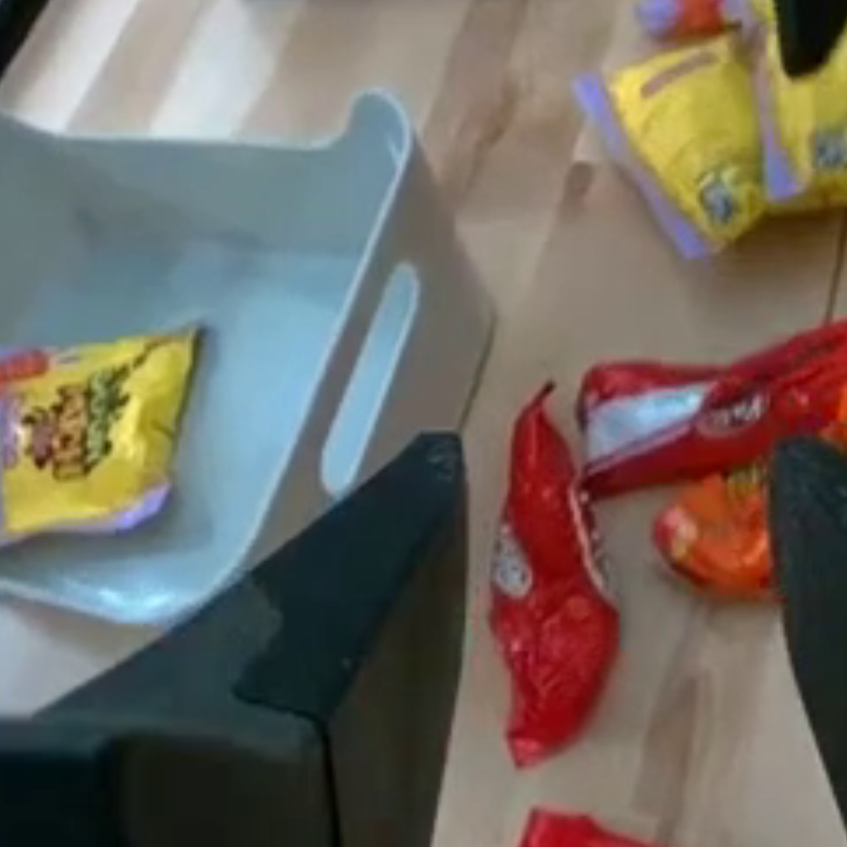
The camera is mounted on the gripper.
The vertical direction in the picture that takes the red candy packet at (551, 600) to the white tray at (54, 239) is up.
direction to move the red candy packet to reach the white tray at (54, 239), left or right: left
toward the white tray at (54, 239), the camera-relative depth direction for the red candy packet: farther
